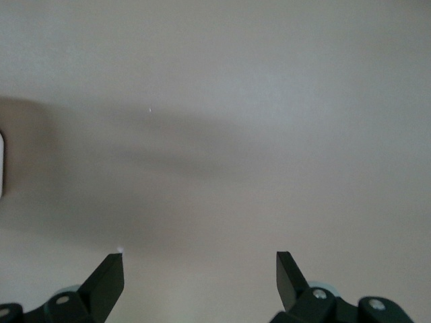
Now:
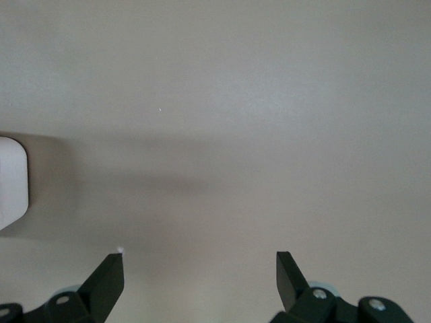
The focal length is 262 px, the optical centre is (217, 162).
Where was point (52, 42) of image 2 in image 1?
[41, 25]
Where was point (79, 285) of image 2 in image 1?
on the gripper
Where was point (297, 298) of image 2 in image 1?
on the gripper
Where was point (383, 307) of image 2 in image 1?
on the gripper
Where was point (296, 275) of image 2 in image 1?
on the gripper
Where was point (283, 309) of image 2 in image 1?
on the gripper
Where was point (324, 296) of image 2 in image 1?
on the gripper
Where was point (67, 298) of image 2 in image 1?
on the gripper
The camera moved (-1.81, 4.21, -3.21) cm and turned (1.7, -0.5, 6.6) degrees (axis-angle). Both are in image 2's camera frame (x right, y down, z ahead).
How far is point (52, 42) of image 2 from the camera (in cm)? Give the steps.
Match in image 1: (41, 25)
Lens distortion: small
Corrected for the turn = (41, 25) rotated by (-1.7, 0.5, -6.6) degrees = (33, 56)
Disparity in x = 33 - 52 = -19 px
Pixels from centre = 33 - 217 = -184 px
Depth = (focal length * move right - pixels from centre * move ahead) / disparity = (262 * (-1.81) - (-184) * (-3.21)) / (-19) = (-474.22 - 590.64) / (-19) = -1064.86 / (-19) = 56.0 cm
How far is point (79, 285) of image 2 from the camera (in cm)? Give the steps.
Match in image 1: it moves with the camera, so can't triangulate
Depth by eye ≈ 65.6 cm
